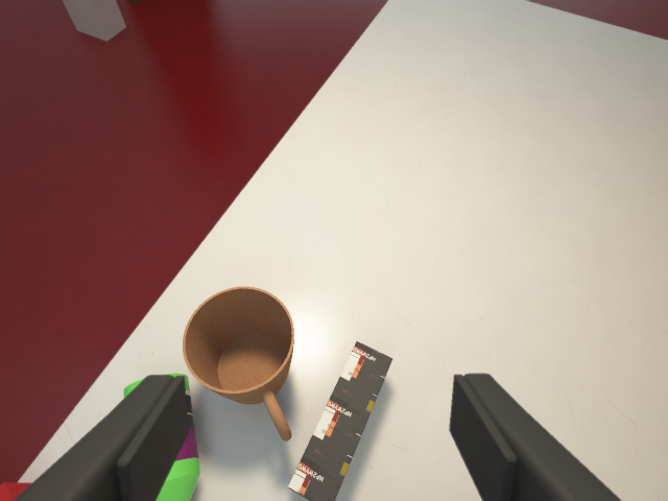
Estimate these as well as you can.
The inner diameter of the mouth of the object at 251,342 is 9 cm.
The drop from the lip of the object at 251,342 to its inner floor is 10 cm.
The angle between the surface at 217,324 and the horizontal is 85 deg.
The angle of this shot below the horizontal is 59 deg.
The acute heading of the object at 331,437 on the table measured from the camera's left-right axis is 64 deg.
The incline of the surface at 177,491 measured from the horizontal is 49 deg.
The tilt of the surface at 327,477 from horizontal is 0 deg.
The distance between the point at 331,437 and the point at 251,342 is 14 cm.
